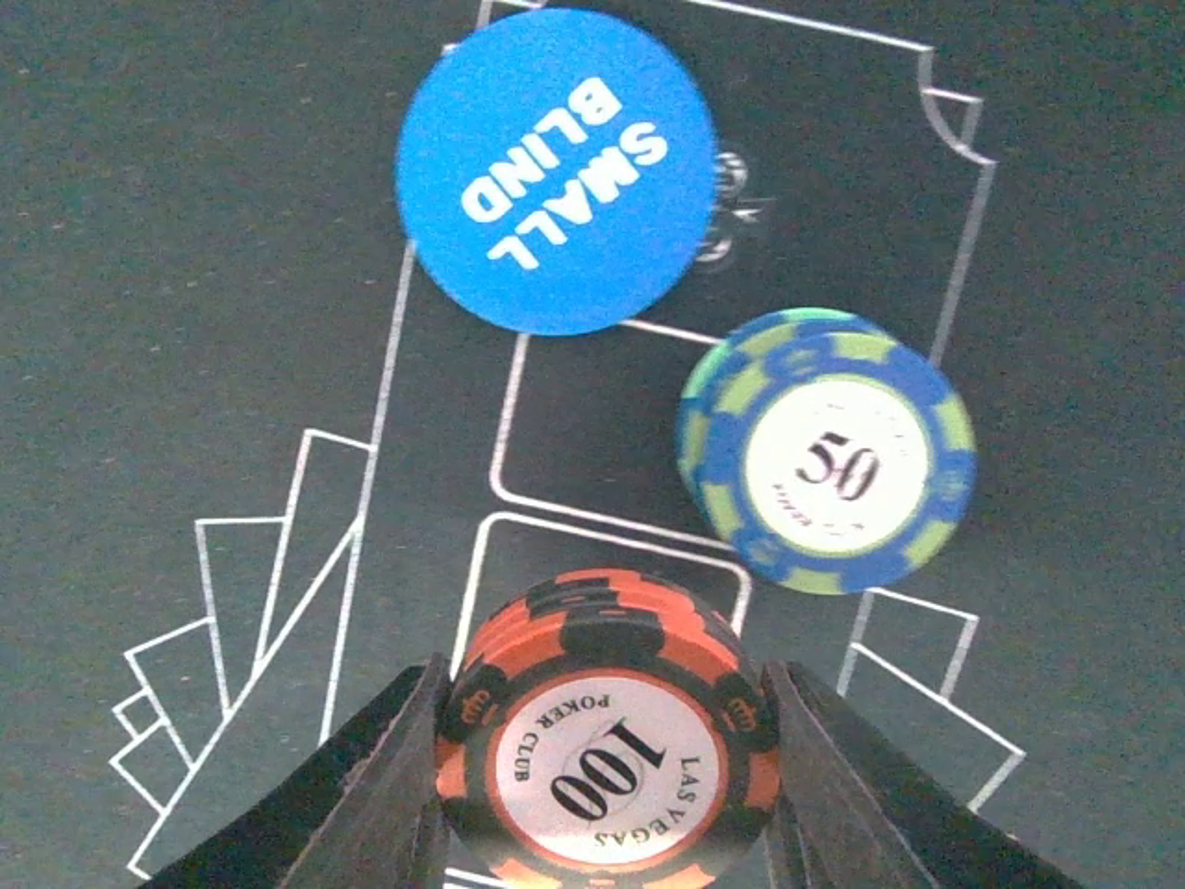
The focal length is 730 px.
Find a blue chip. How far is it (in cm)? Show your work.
Position in the image: (558, 176)
Edge pixels: (395, 172), (713, 172)
Span in the image = 713 - 395 = 318 px
Physical span ≈ 4.9 cm
Distance = focal length × physical span / span in the image = 730 × 4.9 / 318 = 11.2 cm
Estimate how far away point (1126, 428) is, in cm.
11.6
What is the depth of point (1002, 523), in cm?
11.9
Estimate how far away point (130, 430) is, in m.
0.124
